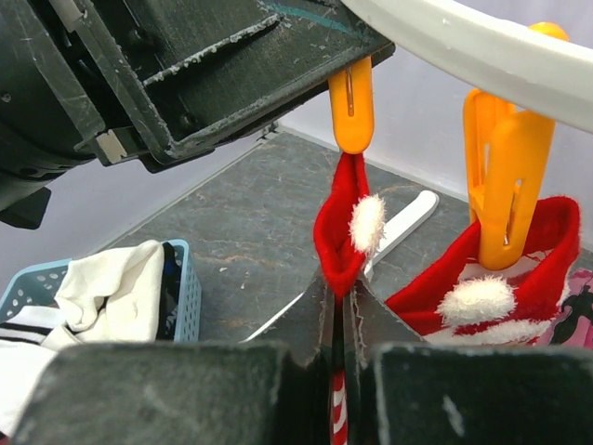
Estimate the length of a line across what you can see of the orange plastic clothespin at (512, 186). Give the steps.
True size ≈ 2.0 cm
Endpoints: (467, 176), (539, 192)
Size in the image = √((539 - 467)² + (192 - 176)²) = 74 px
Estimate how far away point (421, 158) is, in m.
0.684
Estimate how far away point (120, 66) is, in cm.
12.1
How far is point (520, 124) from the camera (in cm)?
9.5
